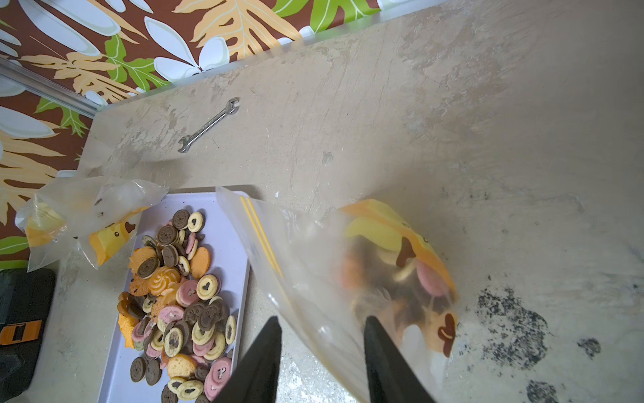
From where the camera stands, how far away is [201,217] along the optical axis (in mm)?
355

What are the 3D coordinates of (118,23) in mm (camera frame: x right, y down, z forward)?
(-368, -301, 411)

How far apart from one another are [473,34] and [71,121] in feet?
3.245

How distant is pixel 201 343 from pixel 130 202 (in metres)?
0.227

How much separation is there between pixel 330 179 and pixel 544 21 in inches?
10.29

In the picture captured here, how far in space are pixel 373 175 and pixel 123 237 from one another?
42.2 centimetres

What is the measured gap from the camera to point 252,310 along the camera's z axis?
291mm

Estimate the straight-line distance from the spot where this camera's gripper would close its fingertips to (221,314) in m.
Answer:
0.245

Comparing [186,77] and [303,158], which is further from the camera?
[186,77]

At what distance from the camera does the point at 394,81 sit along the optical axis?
0.280 m

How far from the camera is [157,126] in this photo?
495 mm

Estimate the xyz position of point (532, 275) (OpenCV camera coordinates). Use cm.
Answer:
(17.7, 5.8, 18.8)

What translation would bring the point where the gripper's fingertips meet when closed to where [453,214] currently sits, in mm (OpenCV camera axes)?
(130, -38, 126)

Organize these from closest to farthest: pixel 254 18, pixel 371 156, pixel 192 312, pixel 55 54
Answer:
pixel 371 156
pixel 192 312
pixel 254 18
pixel 55 54

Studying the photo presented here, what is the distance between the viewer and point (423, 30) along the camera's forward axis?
0.278m

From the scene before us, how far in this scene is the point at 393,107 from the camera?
0.894 ft

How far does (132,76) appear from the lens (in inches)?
21.64

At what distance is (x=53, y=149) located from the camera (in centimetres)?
63.0

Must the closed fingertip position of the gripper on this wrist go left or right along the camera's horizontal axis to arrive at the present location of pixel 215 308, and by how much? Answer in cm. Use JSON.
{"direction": "left", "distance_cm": 13.4}

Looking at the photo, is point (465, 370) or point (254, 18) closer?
point (465, 370)

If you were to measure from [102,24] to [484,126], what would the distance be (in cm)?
64.5

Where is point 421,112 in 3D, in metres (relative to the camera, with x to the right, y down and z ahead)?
(0.115, -0.094, 0.256)

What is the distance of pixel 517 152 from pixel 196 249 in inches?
16.04

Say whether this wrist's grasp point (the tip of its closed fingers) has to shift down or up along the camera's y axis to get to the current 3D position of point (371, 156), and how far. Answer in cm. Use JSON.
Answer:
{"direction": "up", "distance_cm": 10.0}

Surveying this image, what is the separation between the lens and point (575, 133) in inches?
7.70

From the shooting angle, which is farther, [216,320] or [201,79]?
[201,79]

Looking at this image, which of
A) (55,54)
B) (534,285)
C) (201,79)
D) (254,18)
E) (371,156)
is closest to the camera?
(534,285)
